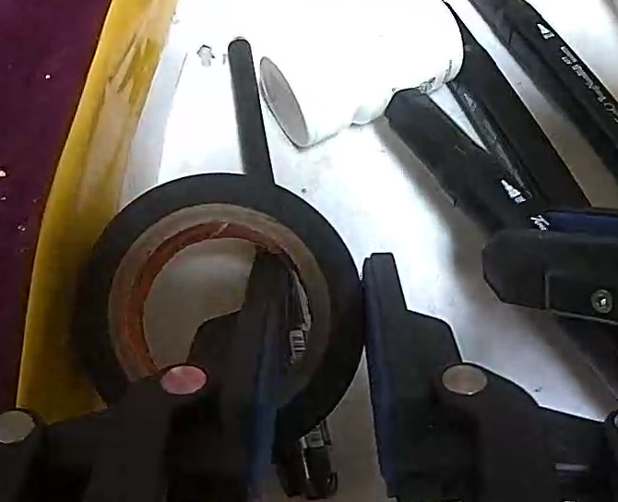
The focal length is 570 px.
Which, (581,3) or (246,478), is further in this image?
(581,3)

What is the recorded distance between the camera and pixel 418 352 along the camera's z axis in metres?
0.092

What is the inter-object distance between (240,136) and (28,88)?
82 millimetres

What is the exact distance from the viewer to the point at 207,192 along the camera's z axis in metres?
0.120

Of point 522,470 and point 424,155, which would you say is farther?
point 424,155

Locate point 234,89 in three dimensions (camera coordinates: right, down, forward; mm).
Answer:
(-24, -50, 174)

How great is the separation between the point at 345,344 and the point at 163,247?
4.3cm

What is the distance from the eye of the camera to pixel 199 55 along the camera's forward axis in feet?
0.587

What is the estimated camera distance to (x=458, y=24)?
0.581ft

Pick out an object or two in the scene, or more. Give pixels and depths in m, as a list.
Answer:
- black tape roll (127, 267): 0.117 m
- white tube (349, 82): 0.155 m
- thin black pen (247, 110): 0.170 m

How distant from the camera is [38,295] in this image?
10.3 centimetres

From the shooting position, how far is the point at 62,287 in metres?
0.112

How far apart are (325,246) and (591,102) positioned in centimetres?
11.1

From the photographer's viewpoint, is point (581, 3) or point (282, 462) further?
point (581, 3)

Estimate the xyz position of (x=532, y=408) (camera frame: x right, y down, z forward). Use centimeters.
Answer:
(3.1, 2.4, 7.6)

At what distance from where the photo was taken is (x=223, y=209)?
0.390 feet

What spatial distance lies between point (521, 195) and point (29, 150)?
0.492ft

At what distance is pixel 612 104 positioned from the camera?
16.3 cm
